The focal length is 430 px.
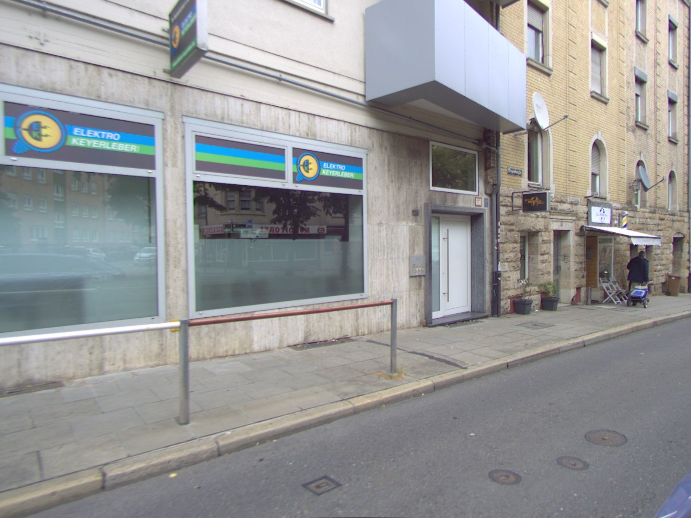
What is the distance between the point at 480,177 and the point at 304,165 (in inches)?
194

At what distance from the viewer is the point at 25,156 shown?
15.6ft

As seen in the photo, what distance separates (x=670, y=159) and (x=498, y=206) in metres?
13.9

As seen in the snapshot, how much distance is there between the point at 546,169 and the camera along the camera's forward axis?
12.3m

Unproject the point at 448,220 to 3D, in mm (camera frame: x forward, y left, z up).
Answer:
(9738, -2371, 851)

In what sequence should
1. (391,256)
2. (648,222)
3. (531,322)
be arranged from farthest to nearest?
1. (648,222)
2. (531,322)
3. (391,256)

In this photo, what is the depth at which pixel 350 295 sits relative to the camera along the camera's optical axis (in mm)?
7642

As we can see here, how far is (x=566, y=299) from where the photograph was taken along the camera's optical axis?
13.2 metres

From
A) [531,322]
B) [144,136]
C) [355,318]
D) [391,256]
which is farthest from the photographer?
[531,322]

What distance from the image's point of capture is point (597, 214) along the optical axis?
1371cm

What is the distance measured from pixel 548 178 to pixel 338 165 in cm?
779

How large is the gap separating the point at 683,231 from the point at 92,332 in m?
24.2

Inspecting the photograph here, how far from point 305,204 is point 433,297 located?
3862 millimetres

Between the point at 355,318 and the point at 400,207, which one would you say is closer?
the point at 355,318

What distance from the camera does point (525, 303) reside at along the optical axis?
10779 mm

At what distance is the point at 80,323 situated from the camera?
5120 millimetres

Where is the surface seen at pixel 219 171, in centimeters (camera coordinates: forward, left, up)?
(608, 176, 118)

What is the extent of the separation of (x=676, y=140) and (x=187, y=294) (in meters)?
22.5

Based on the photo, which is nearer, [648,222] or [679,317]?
[679,317]

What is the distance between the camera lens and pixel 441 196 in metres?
9.11

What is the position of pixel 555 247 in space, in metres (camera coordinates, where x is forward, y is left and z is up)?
(13.31, -6.65, 0.35)

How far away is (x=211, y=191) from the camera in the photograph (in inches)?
458

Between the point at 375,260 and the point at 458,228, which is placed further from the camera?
the point at 458,228
